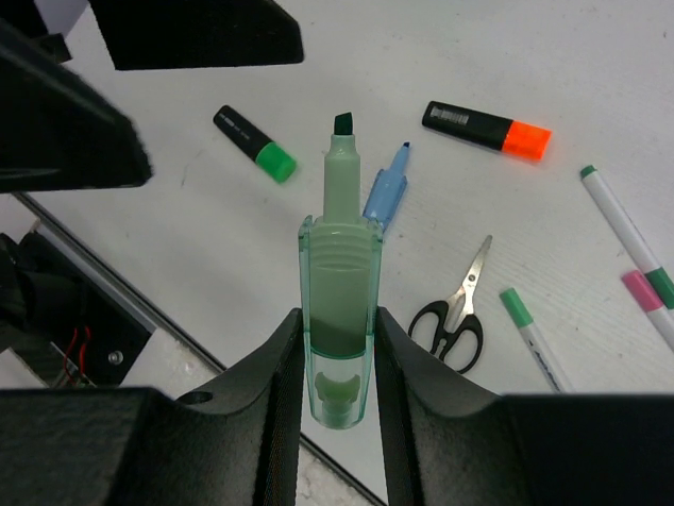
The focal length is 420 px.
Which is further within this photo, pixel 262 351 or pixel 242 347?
pixel 242 347

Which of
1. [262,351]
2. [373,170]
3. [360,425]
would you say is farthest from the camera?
[373,170]

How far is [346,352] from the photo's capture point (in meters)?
0.138

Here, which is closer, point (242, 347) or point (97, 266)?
point (242, 347)

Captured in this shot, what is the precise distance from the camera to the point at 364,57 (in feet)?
1.319

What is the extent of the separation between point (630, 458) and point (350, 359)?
0.370 feet

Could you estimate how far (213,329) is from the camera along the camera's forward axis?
39.2cm

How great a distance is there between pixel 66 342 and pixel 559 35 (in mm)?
541

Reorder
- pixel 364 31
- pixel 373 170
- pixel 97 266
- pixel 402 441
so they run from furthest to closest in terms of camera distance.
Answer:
pixel 97 266
pixel 364 31
pixel 373 170
pixel 402 441

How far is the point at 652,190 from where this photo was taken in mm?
317

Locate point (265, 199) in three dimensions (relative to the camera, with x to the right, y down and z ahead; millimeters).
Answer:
(-69, -51, 402)

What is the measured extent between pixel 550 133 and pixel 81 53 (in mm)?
526

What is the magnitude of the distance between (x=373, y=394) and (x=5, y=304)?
0.306 meters

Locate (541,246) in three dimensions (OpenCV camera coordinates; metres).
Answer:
(0.164, -0.006, 0.331)

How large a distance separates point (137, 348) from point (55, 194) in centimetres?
21.5

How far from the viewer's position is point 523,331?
0.318m

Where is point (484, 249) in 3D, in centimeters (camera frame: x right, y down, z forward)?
(12.1, -0.3, 34.1)

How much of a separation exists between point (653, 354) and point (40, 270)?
0.564 metres

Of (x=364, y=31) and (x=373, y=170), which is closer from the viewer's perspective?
(x=373, y=170)

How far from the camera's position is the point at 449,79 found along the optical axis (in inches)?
14.80

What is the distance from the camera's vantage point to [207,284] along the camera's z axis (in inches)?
15.84

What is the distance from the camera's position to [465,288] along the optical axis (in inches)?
13.36

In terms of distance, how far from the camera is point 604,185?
0.322 meters
